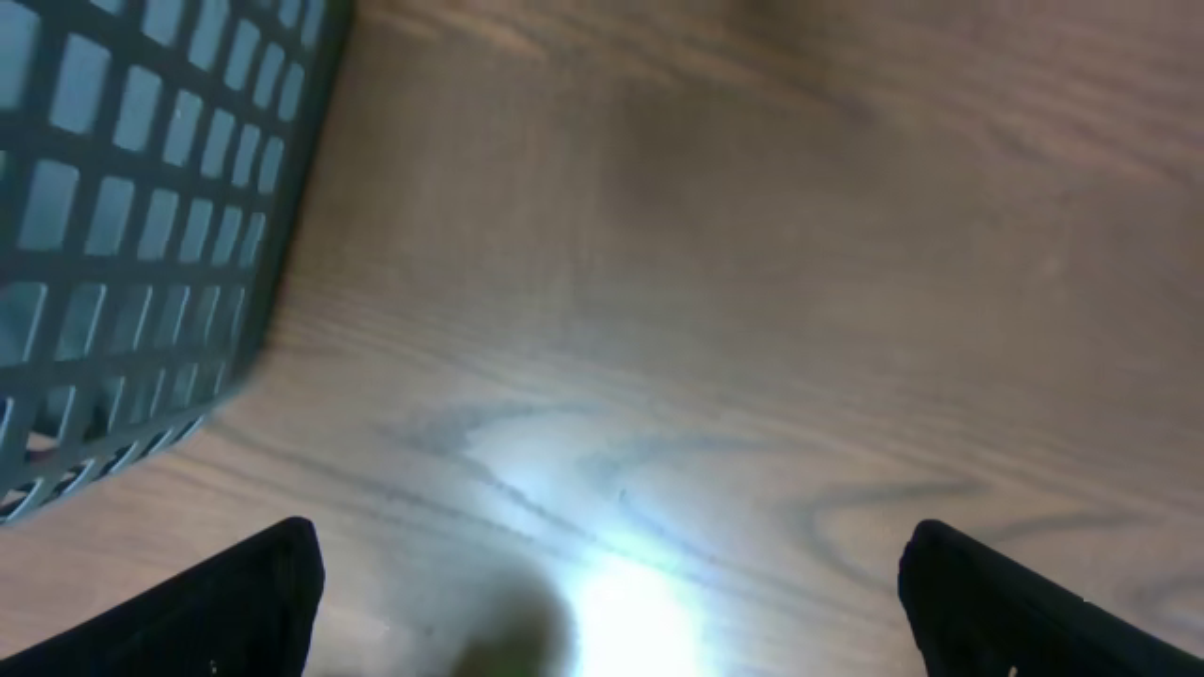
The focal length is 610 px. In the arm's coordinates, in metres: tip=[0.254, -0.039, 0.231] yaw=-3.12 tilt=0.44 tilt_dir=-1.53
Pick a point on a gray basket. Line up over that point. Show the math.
Gray basket: pixel (130, 224)
Spot straight below the gripper: (608, 393)
Gap right in the picture ≈ -0.166 m
Gap up in the picture ≈ 0.070 m
Picture right, in the arm's axes = (cos(yaw), sin(yaw)) = (cos(-3.12), sin(-3.12)) = (-1.000, -0.022)
Picture up, in the arm's axes = (-sin(yaw), cos(yaw)) = (0.022, -1.000)
Move = gap right * picture right + gap up * picture up = -0.166 * (-1.000, -0.022) + 0.070 * (0.022, -1.000) = (0.168, -0.066) m
New position = tip + move = (0.254, -0.039) + (0.168, -0.066) = (0.422, -0.105) m
Distance to move = sqrt(0.168^2 + (-0.066)^2) = 0.180 m
Already lined up (within 0.02 m)? 0.180 >= 0.02, so no
